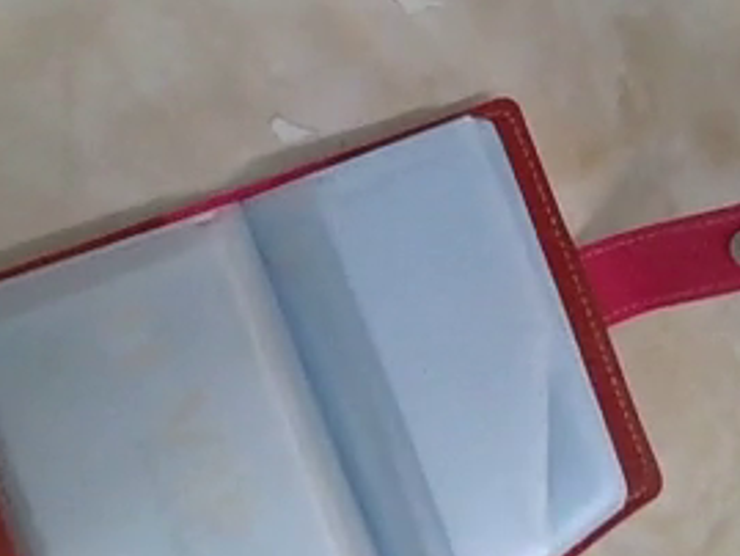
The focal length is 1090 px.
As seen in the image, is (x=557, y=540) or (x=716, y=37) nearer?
(x=557, y=540)

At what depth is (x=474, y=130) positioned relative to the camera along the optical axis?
243 millimetres

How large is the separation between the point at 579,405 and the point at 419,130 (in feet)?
0.235

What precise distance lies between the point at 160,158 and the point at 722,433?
17.4cm

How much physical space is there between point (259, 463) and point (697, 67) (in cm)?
19.5

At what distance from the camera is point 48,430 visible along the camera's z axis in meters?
0.175

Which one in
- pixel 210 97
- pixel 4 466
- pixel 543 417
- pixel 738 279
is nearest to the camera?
pixel 4 466

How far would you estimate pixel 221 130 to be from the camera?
0.216 metres

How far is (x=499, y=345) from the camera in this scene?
0.235m

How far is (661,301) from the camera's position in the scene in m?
0.267

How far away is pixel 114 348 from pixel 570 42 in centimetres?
15.9

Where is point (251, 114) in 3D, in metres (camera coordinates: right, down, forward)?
(-0.024, -0.034, 0.221)

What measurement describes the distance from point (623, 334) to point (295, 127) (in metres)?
0.105

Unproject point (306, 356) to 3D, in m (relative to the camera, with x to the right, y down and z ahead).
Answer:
(-0.012, 0.015, 0.207)

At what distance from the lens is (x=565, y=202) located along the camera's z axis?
0.274 metres

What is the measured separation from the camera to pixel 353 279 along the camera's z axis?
0.213 meters

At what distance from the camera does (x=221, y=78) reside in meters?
0.219

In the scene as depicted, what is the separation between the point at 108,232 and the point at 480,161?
8.7 centimetres

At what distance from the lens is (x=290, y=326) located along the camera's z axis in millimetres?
206

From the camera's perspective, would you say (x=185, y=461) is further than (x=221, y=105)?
No

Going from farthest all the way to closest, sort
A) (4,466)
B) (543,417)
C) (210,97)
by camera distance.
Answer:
(543,417)
(210,97)
(4,466)

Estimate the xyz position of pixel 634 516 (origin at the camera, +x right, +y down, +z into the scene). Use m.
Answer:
(0.065, 0.058, 0.268)

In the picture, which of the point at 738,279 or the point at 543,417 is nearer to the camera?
the point at 543,417
